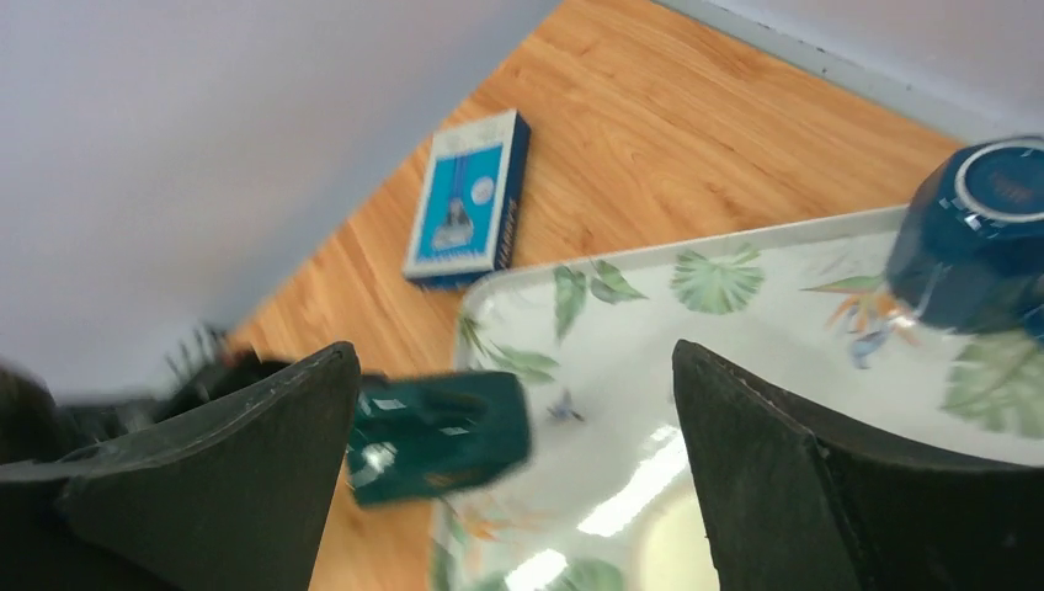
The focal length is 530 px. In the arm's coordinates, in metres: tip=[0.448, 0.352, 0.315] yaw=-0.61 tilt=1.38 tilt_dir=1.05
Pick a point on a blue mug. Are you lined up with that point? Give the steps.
Blue mug: at (965, 259)
Going straight down, the gripper lands at: (686, 485)
Gap right in the image ≈ 0.175 m
Gap up in the image ≈ 0.090 m
Image right, in the arm's axes = (cos(yaw), sin(yaw)) = (cos(-0.61), sin(-0.61)) = (0.820, -0.573)
Image up, in the arm's axes = (-sin(yaw), cos(yaw)) = (0.573, 0.820)
Move = gap right · image right + gap up · image up = 0.175 · (0.820, -0.573) + 0.090 · (0.573, 0.820) = (0.195, -0.026) m
New position = tip + move = (0.448, 0.352) + (0.195, -0.026) = (0.643, 0.326) m
Length of the move = √(0.195² + (-0.026)²) = 0.197 m
Lined up (within 0.02 m)? 0.197 ≥ 0.02, so no
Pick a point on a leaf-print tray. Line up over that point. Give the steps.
Leaf-print tray: at (770, 294)
Going straight down, the gripper lands at: (686, 485)
Gap right in the image ≈ 0.083 m
Gap up in the image ≈ 0.130 m
Image right, in the arm's axes = (cos(yaw), sin(yaw)) = (cos(-0.61), sin(-0.61)) = (0.820, -0.573)
Image up, in the arm's axes = (-sin(yaw), cos(yaw)) = (0.573, 0.820)
Move = gap right · image right + gap up · image up = 0.083 · (0.820, -0.573) + 0.130 · (0.573, 0.820) = (0.143, 0.059) m
New position = tip + move = (0.448, 0.352) + (0.143, 0.059) = (0.591, 0.411) m
Length of the move = √(0.143² + 0.059²) = 0.155 m
Lined up before the move (within 0.02 m)? 0.155 ≥ 0.02, so no
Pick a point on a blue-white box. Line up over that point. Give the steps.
Blue-white box: at (462, 240)
Going straight down, the gripper lands at: (686, 485)
Gap right in the image ≈ -0.182 m
Gap up in the image ≈ 0.244 m
Image right, in the arm's axes = (cos(yaw), sin(yaw)) = (cos(-0.61), sin(-0.61)) = (0.820, -0.573)
Image up, in the arm's axes = (-sin(yaw), cos(yaw)) = (0.573, 0.820)
Move = gap right · image right + gap up · image up = -0.182 · (0.820, -0.573) + 0.244 · (0.573, 0.820) = (-0.009, 0.304) m
New position = tip + move = (0.448, 0.352) + (-0.009, 0.304) = (0.439, 0.656) m
Length of the move = √((-0.009)² + 0.304²) = 0.304 m
Lined up before the move (within 0.02 m)? 0.304 ≥ 0.02, so no
